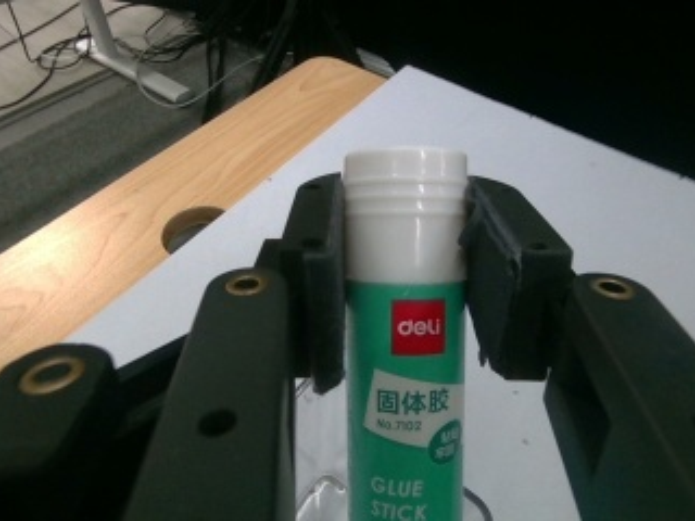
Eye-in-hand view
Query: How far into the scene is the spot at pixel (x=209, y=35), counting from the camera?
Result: 163.3 centimetres.
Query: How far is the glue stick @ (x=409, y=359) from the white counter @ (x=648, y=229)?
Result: 29.9 centimetres.
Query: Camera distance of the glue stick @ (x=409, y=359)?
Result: 9.4 centimetres.
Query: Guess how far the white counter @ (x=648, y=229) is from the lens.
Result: 31.5 centimetres.
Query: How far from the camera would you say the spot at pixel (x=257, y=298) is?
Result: 7.5 centimetres.
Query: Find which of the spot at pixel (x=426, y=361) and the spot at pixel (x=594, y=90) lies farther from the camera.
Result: The spot at pixel (x=594, y=90).
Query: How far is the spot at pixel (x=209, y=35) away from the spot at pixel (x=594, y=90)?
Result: 148.6 centimetres.
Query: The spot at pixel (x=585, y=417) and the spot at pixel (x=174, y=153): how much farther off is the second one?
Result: 29.9 centimetres.
